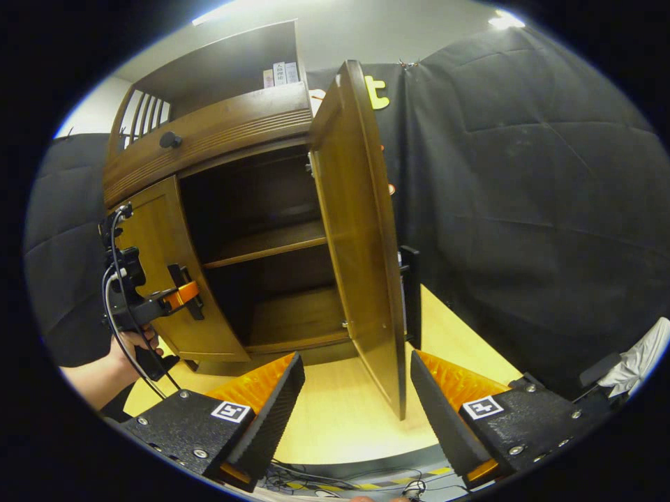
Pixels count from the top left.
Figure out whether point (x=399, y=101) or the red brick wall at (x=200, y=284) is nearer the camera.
Not in this picture.
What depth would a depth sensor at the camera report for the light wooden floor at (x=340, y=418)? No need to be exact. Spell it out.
Thirty-five centimetres.
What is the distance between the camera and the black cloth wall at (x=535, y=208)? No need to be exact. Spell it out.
Forty-six centimetres.
